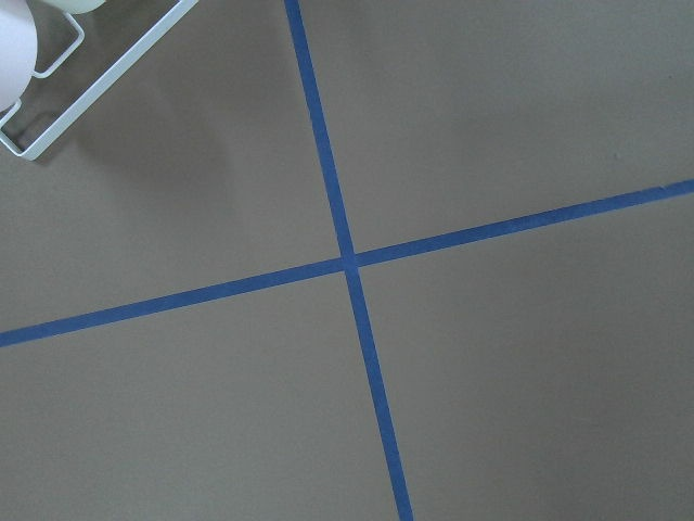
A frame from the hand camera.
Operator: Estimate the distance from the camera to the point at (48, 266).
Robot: 354 millimetres
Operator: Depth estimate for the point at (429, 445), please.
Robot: 358 millimetres
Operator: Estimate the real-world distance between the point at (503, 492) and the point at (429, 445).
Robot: 62 millimetres
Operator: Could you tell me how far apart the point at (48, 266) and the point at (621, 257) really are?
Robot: 408 millimetres
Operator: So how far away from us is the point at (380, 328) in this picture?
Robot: 358 millimetres
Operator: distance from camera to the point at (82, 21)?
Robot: 355 millimetres
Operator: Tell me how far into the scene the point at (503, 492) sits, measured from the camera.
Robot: 358 millimetres
